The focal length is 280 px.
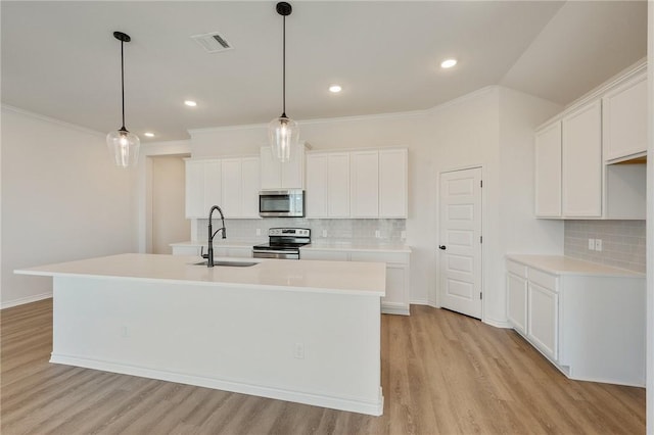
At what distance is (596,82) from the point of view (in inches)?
115

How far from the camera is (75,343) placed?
2.59 metres

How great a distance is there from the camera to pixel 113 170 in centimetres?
559

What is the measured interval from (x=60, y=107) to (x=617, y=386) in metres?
7.06

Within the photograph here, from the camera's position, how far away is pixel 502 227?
3.46 m

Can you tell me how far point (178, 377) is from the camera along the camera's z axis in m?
2.31

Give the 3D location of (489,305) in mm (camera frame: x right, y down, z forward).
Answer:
(2028, 1100, 3508)

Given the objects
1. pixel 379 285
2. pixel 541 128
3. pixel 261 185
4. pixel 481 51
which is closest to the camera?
pixel 379 285

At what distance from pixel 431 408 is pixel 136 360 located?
7.95 ft

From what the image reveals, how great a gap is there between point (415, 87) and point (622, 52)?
5.95 feet

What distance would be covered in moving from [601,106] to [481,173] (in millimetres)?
1349

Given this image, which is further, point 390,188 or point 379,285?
point 390,188

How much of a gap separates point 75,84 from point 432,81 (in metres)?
4.24

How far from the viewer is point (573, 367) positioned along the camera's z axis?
2.37 m

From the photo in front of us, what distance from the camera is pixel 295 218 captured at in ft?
15.5

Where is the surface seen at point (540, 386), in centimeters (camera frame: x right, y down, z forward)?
(170, 135, 225)

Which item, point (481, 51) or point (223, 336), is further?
point (481, 51)

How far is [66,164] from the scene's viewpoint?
188 inches

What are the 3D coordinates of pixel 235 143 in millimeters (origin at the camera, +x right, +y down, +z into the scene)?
(-1641, -1329, 5059)

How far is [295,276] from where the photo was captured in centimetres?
211

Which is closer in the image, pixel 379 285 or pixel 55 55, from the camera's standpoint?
pixel 379 285

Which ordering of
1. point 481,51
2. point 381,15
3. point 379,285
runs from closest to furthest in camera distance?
point 379,285
point 381,15
point 481,51

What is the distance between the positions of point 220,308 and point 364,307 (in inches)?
45.0
